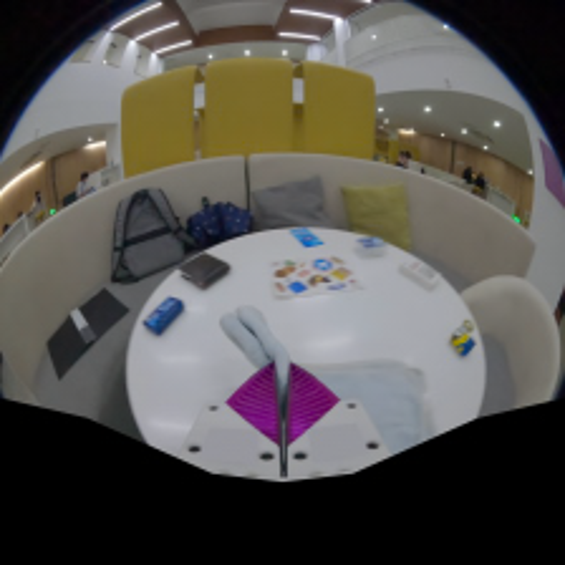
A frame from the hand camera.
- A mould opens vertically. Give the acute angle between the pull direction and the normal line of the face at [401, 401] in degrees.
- 1°.
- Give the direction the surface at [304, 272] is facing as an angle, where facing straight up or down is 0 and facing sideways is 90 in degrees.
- 1°.
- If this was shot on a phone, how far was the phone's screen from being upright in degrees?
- 38°.
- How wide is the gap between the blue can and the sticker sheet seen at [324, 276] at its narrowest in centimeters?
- 20.3cm.
